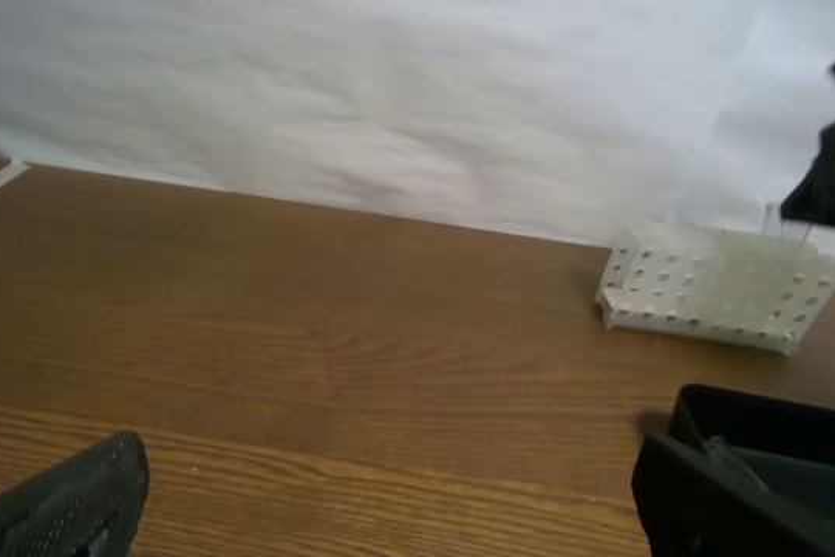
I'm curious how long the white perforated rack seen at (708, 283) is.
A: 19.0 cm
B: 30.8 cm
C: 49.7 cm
A

